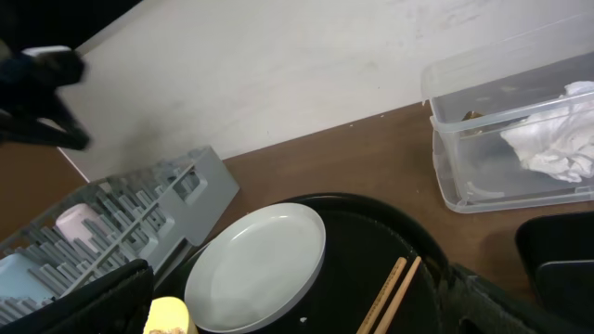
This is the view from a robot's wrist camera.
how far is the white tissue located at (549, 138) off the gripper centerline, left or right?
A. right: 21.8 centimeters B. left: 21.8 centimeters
A
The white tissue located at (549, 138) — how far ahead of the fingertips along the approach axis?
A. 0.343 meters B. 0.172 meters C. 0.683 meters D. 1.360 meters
B
